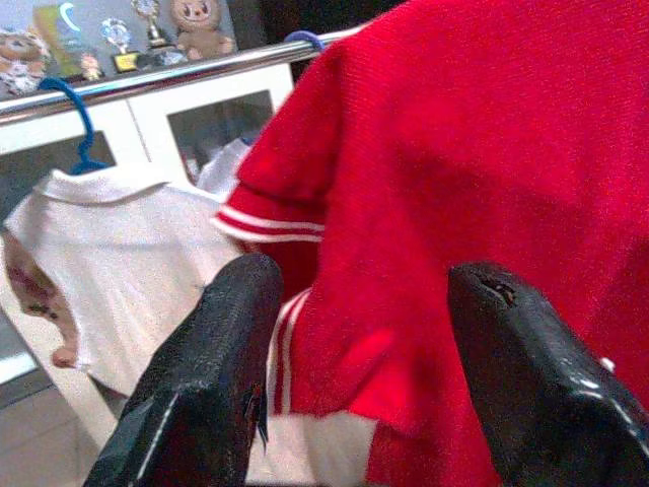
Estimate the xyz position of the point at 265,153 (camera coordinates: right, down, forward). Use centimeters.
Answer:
(-2.0, -2.8, 13.1)

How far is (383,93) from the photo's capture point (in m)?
0.111

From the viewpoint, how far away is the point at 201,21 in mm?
931

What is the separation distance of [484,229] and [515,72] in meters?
0.043

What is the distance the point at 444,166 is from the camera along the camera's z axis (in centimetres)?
11.6

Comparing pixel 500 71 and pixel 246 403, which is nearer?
pixel 246 403

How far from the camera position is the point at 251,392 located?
0.240 ft

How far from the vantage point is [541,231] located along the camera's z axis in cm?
11.6

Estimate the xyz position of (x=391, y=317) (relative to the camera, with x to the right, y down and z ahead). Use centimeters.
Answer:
(2.1, 2.4, 13.6)

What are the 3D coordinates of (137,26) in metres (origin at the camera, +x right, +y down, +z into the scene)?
(-0.418, -0.476, 0.907)

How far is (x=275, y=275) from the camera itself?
0.096 metres

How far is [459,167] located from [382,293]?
0.045 m

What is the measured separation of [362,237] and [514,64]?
0.061 metres

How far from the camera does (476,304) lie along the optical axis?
8.5cm

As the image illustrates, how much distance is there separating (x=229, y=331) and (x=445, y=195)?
0.078 meters

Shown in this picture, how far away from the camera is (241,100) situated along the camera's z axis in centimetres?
86.0

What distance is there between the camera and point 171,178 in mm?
349

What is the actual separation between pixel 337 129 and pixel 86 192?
0.325m

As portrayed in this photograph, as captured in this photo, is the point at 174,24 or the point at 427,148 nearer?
the point at 427,148

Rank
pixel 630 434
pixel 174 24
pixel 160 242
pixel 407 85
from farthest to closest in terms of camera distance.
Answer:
1. pixel 174 24
2. pixel 160 242
3. pixel 407 85
4. pixel 630 434

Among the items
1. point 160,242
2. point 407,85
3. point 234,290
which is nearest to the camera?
point 234,290

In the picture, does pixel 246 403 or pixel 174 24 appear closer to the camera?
pixel 246 403

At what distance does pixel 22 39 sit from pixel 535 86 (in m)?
1.064
